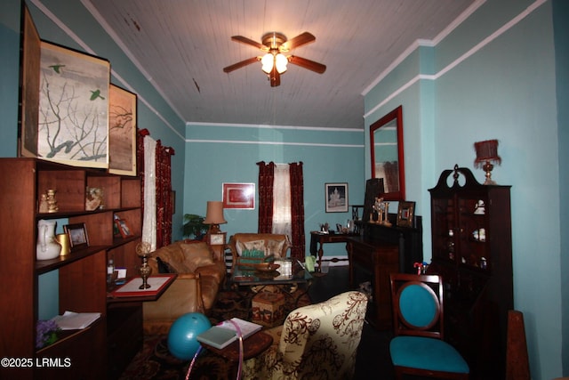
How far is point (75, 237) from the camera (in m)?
2.201
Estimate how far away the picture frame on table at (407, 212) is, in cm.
344.5
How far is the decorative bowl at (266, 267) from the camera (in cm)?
416.4
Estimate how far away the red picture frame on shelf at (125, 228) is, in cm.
283.2
